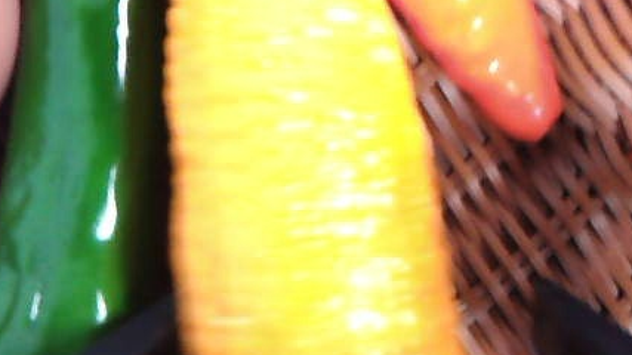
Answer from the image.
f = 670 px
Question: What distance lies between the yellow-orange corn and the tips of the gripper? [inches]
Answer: about 1.2 inches

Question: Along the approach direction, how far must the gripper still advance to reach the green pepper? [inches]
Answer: about 0.3 inches

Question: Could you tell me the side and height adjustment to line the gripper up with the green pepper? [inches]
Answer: 2.1 inches to the left and 1.3 inches up

